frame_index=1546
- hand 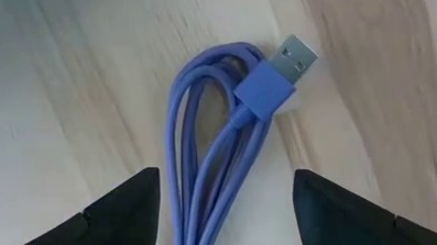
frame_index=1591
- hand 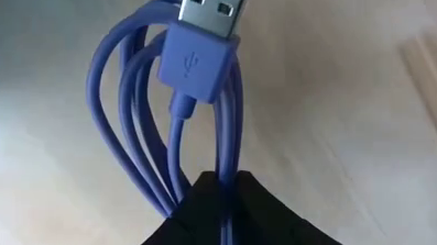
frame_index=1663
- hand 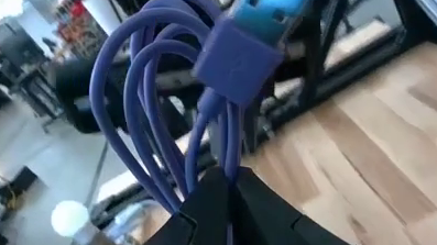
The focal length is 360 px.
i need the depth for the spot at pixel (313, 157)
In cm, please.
56.1 centimetres
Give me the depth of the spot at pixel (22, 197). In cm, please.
411.0 centimetres
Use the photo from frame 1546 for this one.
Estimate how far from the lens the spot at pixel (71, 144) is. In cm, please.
13.1 centimetres
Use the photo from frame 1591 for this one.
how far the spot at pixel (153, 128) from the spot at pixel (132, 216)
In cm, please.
5.1 centimetres
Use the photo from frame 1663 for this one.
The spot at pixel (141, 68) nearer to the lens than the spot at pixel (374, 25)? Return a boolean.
True
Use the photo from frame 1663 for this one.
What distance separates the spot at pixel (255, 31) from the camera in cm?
8.8 centimetres
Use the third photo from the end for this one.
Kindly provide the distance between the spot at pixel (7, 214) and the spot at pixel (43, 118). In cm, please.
4.2 centimetres
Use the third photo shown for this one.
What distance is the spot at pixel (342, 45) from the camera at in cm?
76.2 centimetres
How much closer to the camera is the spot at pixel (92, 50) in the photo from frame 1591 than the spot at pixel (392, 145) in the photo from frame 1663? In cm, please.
37.4 centimetres
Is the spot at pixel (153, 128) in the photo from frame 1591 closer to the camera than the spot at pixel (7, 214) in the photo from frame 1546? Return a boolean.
True
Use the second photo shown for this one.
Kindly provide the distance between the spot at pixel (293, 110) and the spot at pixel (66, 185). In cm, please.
9.6 centimetres
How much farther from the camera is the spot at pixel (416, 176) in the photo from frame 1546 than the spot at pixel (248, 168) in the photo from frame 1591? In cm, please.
2.1 centimetres
